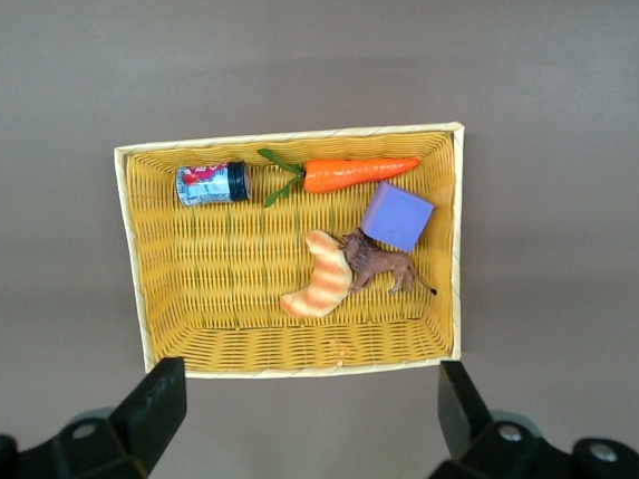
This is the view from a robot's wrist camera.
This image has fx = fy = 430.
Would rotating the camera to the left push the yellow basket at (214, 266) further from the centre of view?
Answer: no
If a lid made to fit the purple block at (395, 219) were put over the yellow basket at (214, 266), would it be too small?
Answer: yes
